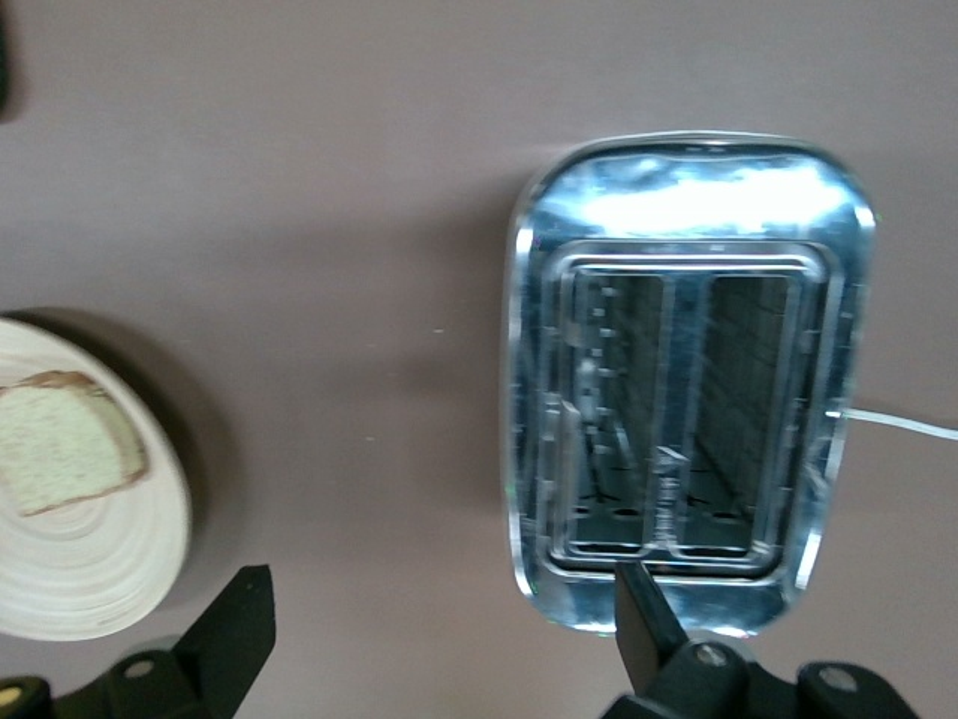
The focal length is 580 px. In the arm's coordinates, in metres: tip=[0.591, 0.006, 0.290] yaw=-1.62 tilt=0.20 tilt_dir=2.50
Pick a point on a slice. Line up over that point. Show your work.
Slice: at (71, 445)
Where the gripper would land: (507, 332)
Offset right in the image ~ -0.351 m
Offset up in the image ~ -0.088 m
Image right, in the arm's axes = (cos(yaw), sin(yaw)) = (cos(-1.62), sin(-1.62)) = (-0.049, -0.999)
Image up, in the arm's axes = (-sin(yaw), cos(yaw)) = (0.999, -0.049)
Move = offset right * image right + offset up * image up = -0.351 * (-0.049, -0.999) + (-0.088) * (0.999, -0.049) = (-0.071, 0.355) m
New position = tip + move = (0.591, 0.006) + (-0.071, 0.355) = (0.520, 0.361) m
Distance to move = sqrt((-0.071)**2 + 0.355**2) = 0.362 m
Lined up already (within 0.02 m)? 0.362 >= 0.02, so no
